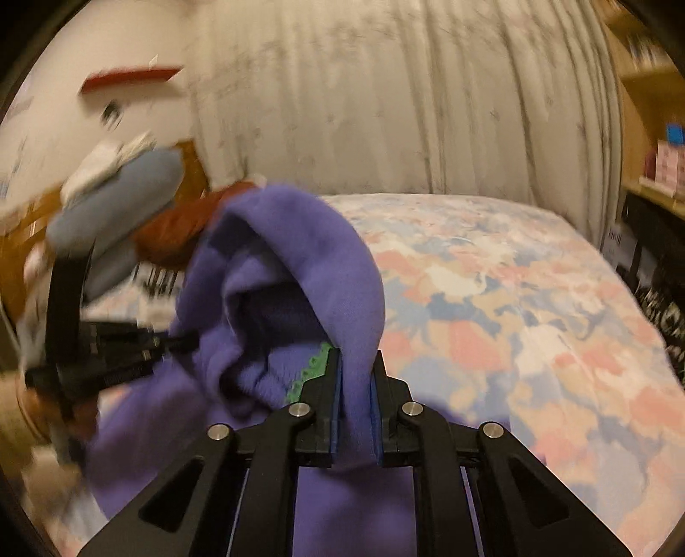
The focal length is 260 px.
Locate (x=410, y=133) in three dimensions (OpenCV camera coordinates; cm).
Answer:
(28.8, -75.9, 109.7)

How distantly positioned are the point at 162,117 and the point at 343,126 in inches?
53.98

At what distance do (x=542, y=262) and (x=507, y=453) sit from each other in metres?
0.603

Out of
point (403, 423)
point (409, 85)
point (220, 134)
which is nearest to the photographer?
point (403, 423)

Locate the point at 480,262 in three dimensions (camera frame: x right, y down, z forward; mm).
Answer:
(275, -58, 511)

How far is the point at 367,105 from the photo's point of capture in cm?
107.6

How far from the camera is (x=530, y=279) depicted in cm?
43.4

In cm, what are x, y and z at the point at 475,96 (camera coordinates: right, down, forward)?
(57.8, -90.1, 88.2)

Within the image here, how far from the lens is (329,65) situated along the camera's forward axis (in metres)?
0.994

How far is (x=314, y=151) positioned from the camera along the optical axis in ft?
4.268

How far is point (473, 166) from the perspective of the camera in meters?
1.087

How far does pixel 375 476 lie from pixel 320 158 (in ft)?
4.740

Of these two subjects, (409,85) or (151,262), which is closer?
(151,262)

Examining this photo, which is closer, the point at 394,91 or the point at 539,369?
the point at 539,369

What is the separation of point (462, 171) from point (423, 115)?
33.2cm

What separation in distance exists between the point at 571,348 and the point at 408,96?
1.234 meters

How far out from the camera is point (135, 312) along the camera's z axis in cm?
44.5

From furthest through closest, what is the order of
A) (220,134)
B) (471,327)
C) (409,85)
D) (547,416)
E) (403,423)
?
(220,134) > (409,85) > (471,327) > (547,416) > (403,423)

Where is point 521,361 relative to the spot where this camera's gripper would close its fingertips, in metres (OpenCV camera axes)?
(0.220, 0.056, 0.152)

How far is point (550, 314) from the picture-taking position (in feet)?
1.126

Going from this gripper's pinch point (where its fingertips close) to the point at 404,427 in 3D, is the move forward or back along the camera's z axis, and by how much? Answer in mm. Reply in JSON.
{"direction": "back", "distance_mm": 56}

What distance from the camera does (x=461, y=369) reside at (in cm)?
29.1

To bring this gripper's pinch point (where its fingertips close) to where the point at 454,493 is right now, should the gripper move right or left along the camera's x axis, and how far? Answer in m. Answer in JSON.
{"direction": "right", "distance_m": 0.023}

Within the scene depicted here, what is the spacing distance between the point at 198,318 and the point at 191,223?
0.242 metres

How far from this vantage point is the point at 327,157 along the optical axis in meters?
1.301

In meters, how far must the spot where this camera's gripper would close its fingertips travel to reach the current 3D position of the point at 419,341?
0.235

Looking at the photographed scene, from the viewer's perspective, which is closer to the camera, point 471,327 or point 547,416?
point 547,416
